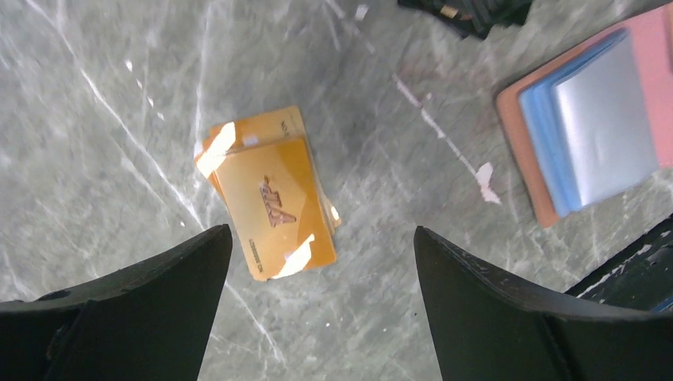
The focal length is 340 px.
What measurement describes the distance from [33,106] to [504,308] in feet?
0.790

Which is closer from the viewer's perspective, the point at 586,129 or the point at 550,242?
the point at 586,129

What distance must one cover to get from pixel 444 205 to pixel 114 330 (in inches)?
7.84

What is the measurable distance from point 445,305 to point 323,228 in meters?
0.120

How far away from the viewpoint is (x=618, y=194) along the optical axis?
240 millimetres

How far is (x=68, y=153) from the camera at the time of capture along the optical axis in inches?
7.68

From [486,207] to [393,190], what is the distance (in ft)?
0.223

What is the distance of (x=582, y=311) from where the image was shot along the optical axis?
61 millimetres

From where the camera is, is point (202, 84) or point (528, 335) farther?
point (202, 84)

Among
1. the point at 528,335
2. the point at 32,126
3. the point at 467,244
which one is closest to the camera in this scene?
the point at 528,335

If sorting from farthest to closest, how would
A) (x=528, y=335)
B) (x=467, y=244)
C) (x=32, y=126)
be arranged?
(x=467, y=244), (x=32, y=126), (x=528, y=335)

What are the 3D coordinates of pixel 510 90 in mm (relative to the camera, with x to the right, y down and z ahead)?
(103, -60, 200)

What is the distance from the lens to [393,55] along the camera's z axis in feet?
0.635

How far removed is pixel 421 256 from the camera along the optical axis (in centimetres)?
13.6

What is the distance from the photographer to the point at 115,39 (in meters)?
0.178

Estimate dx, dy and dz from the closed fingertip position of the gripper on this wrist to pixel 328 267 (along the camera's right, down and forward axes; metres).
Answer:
(0.001, 0.034, 0.089)

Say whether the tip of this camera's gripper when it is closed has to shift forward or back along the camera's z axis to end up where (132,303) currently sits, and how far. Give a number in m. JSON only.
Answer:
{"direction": "back", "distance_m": 0.072}

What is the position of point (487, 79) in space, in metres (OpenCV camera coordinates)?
(0.091, -0.067, 0.203)

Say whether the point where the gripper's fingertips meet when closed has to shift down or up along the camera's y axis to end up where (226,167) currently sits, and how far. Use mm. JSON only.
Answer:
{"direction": "up", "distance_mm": 32}

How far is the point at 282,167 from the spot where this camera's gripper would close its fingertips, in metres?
0.067

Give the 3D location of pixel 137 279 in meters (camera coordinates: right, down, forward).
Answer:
(-0.049, 0.022, 0.084)

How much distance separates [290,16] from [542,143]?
0.166 meters

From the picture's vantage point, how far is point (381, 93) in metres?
0.200

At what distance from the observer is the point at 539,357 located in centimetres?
5.8

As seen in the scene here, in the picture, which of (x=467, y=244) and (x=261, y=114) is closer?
(x=261, y=114)

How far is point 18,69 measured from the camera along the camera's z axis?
17.8cm

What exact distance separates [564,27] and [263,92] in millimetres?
178
